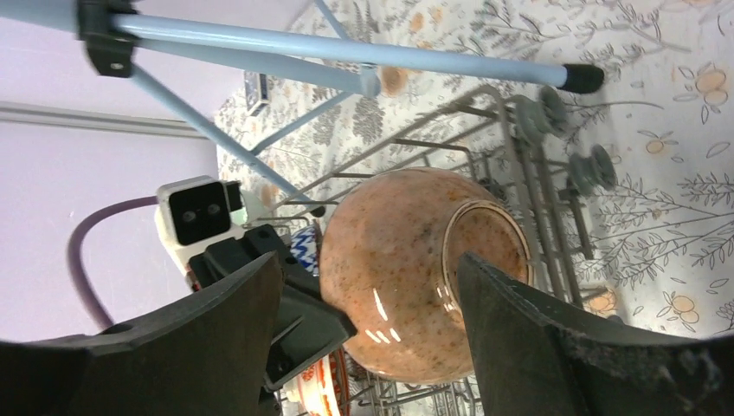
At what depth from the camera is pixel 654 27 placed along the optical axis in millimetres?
230

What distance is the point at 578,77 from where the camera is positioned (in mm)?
245

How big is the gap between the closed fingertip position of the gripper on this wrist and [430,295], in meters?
0.04

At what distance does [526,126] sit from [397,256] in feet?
0.58

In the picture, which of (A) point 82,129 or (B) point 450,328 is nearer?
(B) point 450,328

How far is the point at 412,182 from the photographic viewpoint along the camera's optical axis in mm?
196

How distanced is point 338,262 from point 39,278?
78.4cm

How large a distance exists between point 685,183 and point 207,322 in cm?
26.7

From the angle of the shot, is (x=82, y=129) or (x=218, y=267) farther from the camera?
(x=82, y=129)

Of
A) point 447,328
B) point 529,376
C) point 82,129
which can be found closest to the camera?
point 529,376

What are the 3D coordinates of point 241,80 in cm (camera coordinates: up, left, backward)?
(26.1, 25.4, -73.6)

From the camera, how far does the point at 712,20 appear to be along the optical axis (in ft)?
0.69

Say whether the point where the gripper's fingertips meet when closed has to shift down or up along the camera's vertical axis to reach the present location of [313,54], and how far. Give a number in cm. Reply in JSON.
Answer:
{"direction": "up", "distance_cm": 11.8}

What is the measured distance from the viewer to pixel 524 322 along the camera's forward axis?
3.24 inches

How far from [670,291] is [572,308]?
197 millimetres

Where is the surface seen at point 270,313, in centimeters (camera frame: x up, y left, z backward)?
(-3.5, 3.5, -13.0)

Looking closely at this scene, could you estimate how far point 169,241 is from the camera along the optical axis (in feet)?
0.87

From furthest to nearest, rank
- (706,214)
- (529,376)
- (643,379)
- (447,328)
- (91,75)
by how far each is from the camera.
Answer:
(91,75), (706,214), (447,328), (529,376), (643,379)

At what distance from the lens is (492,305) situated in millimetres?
105

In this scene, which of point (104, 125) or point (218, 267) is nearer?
point (218, 267)

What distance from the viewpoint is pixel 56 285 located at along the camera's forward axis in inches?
27.59

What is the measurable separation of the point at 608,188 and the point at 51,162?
924 millimetres

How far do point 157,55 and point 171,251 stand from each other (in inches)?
19.80

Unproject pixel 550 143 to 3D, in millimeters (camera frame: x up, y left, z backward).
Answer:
(52, -134, -279)

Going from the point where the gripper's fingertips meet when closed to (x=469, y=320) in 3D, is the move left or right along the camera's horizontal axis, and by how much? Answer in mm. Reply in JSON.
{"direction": "right", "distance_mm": 35}

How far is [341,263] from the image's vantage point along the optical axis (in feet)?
0.62

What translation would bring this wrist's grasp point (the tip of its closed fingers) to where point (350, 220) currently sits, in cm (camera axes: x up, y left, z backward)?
(1.4, 0.9, -4.5)
